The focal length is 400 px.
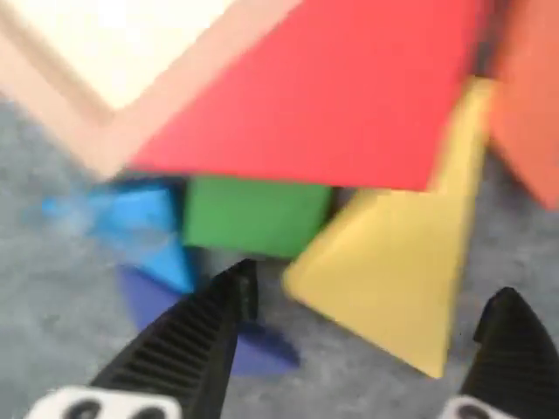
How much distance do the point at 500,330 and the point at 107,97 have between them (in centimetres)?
10.1

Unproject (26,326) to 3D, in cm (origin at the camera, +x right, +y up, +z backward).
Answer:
(-8.2, -4.0, -13.2)

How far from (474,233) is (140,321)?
0.10 meters

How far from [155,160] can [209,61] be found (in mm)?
20

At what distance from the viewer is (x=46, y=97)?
64 millimetres

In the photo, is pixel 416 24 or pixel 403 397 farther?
pixel 403 397

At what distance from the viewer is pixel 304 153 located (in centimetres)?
7.3

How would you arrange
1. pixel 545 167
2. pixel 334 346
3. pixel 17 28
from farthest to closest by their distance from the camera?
pixel 334 346
pixel 545 167
pixel 17 28

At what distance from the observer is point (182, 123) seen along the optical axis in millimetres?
70

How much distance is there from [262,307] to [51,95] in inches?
3.49

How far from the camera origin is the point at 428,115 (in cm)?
7.3

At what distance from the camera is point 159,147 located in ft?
0.23

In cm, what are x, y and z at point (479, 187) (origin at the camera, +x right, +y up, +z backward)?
(5.7, 0.5, -11.1)

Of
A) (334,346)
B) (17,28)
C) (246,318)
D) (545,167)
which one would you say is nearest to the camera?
(17,28)

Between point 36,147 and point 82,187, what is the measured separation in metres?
0.01

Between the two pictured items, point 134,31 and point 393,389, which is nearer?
point 134,31

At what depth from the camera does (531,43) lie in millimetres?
81

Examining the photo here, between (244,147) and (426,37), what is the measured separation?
0.04 metres

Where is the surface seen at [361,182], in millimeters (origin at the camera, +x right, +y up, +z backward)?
(17, 4, -77)

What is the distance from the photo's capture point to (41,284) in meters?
0.12

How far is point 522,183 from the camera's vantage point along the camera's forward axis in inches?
4.36

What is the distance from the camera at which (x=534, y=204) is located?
11.4 centimetres
